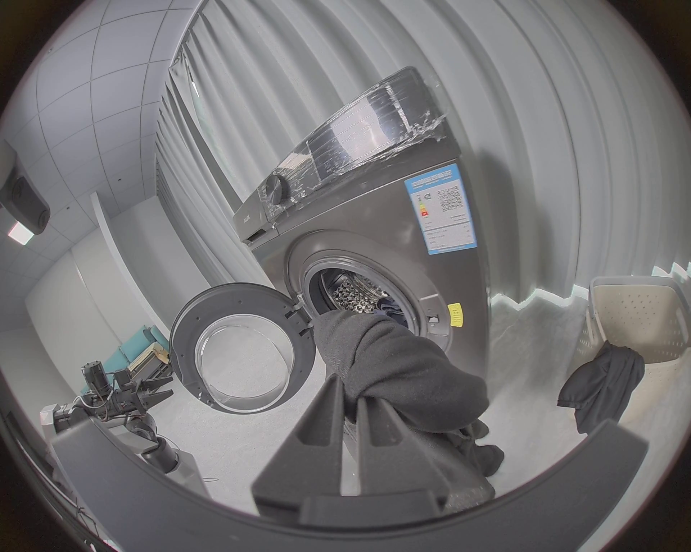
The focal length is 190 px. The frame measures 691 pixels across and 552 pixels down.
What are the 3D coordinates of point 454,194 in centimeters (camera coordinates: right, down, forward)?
(13.1, -9.8, 19.7)

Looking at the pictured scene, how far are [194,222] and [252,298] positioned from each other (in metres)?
2.602

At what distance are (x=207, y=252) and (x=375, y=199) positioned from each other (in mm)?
2990

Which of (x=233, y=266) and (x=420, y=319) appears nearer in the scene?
(x=420, y=319)

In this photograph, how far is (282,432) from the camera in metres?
0.689

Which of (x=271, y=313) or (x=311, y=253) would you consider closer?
(x=311, y=253)

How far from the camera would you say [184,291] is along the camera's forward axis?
10.364 feet

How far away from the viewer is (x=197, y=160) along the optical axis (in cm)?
123.8

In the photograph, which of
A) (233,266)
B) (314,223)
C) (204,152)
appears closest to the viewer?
(314,223)

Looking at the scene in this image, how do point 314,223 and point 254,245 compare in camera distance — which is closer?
point 314,223

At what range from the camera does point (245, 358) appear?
0.502 m

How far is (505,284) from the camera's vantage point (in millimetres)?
737

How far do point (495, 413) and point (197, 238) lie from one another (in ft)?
11.400

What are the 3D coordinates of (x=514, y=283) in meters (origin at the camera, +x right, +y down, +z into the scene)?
(0.781, 0.038, 0.690)

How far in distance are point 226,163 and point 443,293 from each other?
1681 millimetres

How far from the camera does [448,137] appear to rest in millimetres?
164

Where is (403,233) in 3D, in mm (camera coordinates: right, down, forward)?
(84, -62, 265)

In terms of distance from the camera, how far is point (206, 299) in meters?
0.431

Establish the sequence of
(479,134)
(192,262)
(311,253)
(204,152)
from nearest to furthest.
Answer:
(311,253) < (479,134) < (204,152) < (192,262)

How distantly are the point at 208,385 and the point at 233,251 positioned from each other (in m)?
1.881

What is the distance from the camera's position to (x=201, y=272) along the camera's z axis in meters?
3.459

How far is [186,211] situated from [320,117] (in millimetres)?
2582

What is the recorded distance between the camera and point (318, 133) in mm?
241
